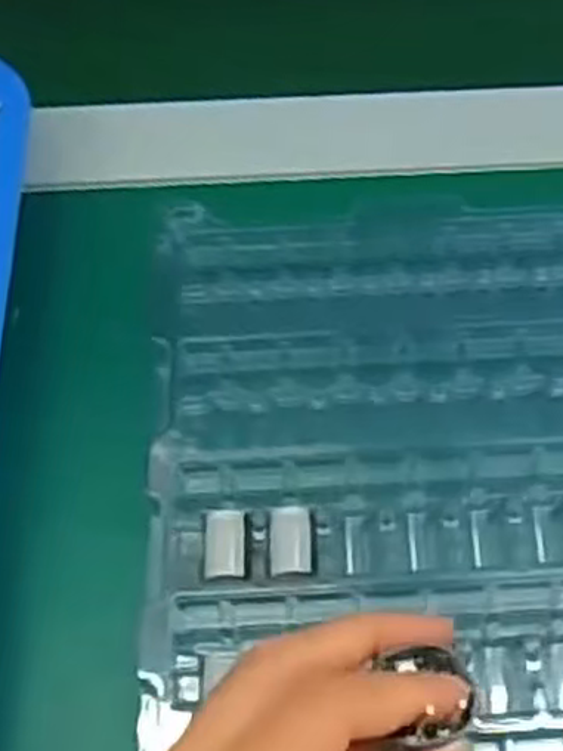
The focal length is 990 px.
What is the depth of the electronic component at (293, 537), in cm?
30.4
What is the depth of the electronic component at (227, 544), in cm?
30.2
